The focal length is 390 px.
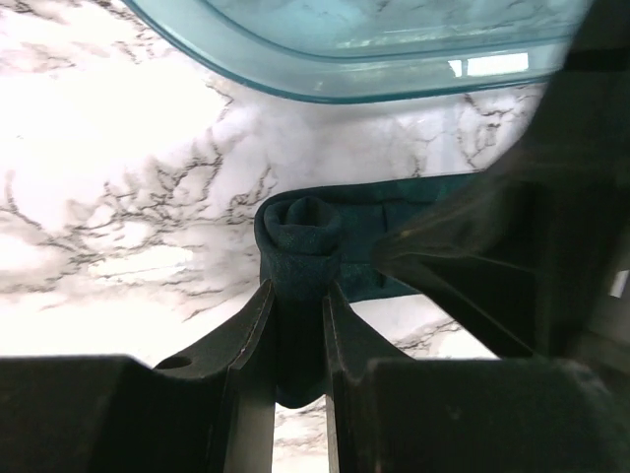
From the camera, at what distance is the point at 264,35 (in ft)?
0.57

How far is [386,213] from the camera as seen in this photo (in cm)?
19.8

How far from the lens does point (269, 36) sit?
17.3 cm

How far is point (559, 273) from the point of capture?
2.73 inches

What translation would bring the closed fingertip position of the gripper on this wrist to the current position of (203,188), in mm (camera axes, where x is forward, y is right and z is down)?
(38, -49, -44)

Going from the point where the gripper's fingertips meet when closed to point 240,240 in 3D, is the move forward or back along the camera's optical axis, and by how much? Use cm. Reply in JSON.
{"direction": "forward", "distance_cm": 4.9}

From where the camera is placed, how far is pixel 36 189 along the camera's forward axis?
0.17 m

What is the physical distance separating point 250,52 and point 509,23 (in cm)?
13.1

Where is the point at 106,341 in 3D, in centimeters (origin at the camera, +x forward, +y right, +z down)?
(19.9, -11.0, 5.2)

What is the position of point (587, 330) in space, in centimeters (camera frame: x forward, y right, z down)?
(8.0, 5.7, 1.9)

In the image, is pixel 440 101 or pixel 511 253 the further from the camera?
pixel 440 101

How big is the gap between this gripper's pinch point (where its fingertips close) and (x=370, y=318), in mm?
90

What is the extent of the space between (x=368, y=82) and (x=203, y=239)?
113 mm

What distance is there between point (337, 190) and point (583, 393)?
169mm

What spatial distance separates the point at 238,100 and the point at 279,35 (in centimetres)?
3.4

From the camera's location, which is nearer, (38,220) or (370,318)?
(38,220)

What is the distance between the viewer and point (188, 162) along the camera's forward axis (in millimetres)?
182

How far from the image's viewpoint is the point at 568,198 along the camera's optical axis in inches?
2.15

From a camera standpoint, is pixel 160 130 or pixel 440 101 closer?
pixel 160 130

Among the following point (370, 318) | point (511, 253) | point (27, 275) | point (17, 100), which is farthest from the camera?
point (370, 318)

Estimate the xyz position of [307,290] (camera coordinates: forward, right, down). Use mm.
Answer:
(124, -3, 16)

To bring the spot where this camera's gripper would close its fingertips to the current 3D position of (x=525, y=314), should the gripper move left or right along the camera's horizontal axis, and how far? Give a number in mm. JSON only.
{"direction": "right", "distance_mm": 66}

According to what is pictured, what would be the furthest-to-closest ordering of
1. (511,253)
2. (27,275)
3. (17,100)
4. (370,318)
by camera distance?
(370,318), (27,275), (17,100), (511,253)

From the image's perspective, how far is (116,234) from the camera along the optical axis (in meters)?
0.18

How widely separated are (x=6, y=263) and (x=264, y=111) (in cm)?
14.1

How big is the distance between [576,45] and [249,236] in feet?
0.52

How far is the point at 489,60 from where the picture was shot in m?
0.20
